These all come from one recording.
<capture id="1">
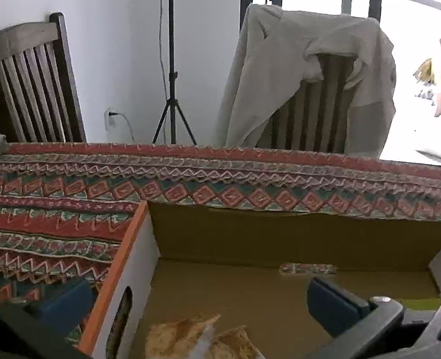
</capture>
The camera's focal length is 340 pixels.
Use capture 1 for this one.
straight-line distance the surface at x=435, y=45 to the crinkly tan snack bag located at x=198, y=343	4.026 m.
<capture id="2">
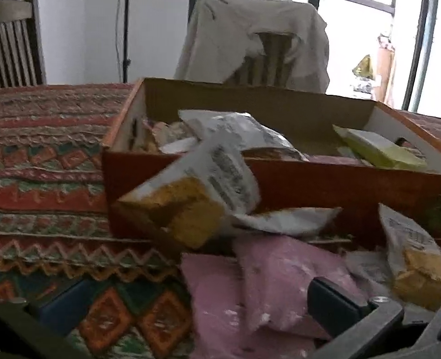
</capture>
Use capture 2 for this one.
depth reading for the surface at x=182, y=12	1.762 m.
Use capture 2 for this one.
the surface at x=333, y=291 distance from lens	0.116 m.
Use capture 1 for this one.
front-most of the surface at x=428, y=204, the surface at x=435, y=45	The surface at x=428, y=204.
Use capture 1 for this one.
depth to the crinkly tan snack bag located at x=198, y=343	0.227 m.
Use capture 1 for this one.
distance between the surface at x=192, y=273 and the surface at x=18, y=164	0.374 m.
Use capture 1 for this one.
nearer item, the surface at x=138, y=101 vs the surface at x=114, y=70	The surface at x=114, y=70.
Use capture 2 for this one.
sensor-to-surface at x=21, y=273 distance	0.193 m.
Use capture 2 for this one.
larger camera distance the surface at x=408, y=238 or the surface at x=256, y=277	The surface at x=408, y=238.
